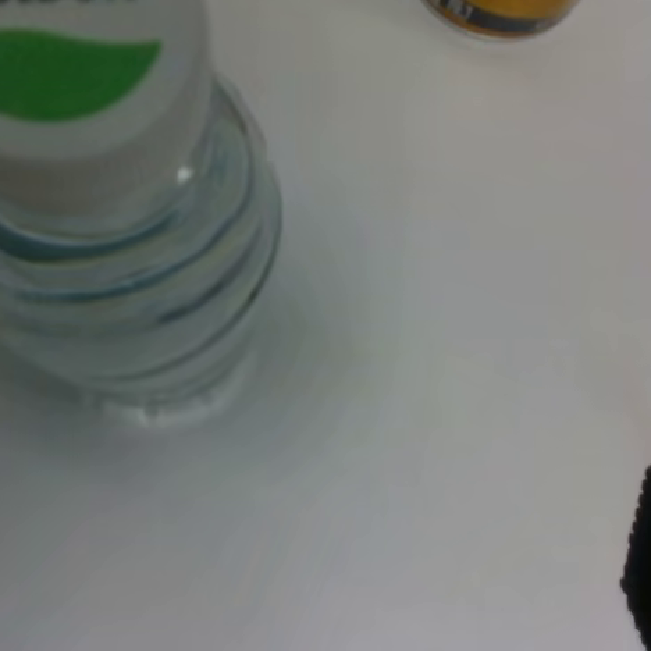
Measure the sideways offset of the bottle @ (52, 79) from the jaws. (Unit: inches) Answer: left 0.9
